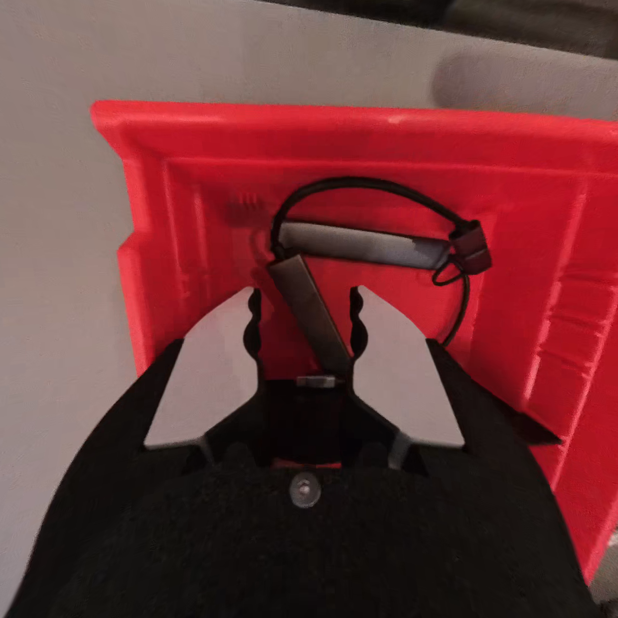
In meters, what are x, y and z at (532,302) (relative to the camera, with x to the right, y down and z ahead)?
(0.139, -0.004, 0.161)

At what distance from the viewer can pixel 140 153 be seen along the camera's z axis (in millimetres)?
76

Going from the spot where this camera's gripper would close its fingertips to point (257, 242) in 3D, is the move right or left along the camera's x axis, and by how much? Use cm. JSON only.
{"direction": "left", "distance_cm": 3.3}

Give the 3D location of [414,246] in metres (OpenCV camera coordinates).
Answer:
(0.070, -0.042, 0.173)

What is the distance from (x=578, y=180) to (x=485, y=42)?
0.374ft

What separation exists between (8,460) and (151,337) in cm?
23.6

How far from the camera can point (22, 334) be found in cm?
17.2

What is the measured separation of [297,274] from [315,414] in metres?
0.09

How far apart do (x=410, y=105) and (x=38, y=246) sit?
247mm

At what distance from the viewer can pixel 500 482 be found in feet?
0.18

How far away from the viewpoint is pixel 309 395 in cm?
18.3

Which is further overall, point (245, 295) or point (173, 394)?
point (245, 295)

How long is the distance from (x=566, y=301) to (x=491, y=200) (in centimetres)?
7.0

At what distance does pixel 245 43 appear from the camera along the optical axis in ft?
0.47

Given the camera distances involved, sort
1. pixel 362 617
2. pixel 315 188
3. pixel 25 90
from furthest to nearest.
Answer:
pixel 25 90 → pixel 315 188 → pixel 362 617

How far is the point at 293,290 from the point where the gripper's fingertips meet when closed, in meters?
0.01

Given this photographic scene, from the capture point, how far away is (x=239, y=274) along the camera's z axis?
0.576 feet

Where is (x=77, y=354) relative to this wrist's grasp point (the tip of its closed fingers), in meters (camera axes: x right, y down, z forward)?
(-0.160, 0.041, 0.037)

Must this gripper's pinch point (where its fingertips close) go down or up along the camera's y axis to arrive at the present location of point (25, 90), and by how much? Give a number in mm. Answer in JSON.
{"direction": "up", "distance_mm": 107}

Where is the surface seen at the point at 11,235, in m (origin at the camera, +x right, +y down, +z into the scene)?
(-0.179, -0.044, 0.156)

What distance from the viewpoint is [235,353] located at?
0.279 feet

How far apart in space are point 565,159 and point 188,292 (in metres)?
0.15

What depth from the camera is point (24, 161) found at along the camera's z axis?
147 mm

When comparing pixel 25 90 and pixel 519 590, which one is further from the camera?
pixel 25 90

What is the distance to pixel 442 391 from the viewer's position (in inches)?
2.86

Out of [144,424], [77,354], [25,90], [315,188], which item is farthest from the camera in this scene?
[77,354]

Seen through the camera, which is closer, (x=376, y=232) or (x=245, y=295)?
(x=245, y=295)
